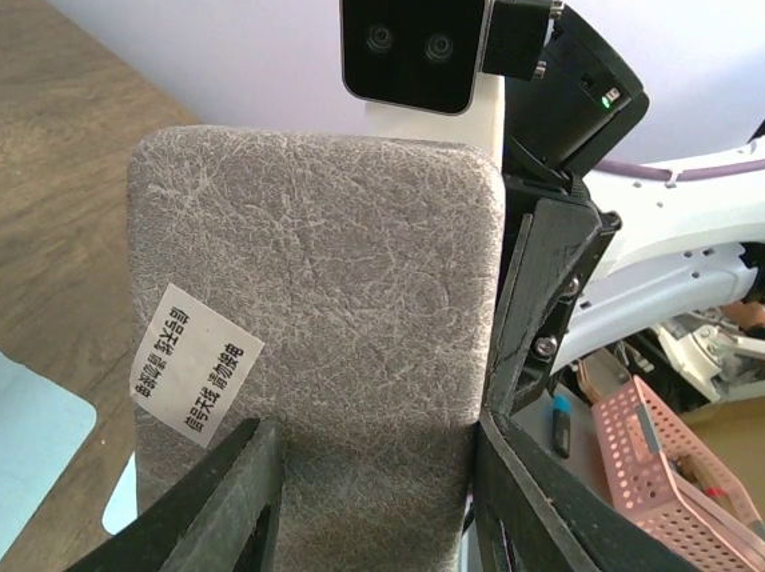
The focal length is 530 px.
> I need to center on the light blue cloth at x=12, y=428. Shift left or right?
left
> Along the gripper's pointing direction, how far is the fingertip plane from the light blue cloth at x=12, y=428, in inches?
roughly 6.2 inches
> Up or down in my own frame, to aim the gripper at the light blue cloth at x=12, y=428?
down
